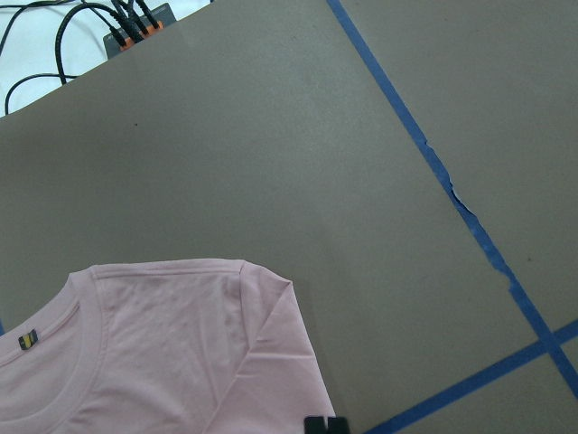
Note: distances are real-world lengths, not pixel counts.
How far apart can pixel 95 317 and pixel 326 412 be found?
0.671 ft

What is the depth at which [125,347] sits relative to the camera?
34.5 cm

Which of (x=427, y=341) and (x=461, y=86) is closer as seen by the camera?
(x=427, y=341)

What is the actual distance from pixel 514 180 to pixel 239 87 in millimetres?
248

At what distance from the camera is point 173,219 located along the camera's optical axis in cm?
36.5

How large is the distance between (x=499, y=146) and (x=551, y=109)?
0.05 m

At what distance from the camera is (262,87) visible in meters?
0.38

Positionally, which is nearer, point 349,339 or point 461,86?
point 349,339

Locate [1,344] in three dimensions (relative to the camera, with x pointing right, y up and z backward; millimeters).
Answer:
(-249, -112, -359)

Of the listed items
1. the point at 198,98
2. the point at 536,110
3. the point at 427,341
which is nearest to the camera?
the point at 427,341

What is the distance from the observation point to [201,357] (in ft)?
1.09

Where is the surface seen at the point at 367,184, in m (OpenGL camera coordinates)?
(0.064, 0.026, -0.349)

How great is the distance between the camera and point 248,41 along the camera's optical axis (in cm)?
39.4

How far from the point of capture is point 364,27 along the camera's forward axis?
38.1 centimetres

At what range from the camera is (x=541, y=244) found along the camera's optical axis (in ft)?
1.05

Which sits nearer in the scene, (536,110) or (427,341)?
(427,341)

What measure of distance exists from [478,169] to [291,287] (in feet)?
0.59

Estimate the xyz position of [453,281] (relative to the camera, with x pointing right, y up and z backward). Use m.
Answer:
(0.126, -0.051, -0.323)

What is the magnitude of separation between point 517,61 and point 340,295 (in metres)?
0.25

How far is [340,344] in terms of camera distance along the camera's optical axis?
1.064 ft

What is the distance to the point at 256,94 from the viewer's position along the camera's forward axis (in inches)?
14.99

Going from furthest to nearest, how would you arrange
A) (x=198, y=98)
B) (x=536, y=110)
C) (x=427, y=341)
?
1. (x=198, y=98)
2. (x=536, y=110)
3. (x=427, y=341)

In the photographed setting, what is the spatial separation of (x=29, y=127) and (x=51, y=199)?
8.0cm
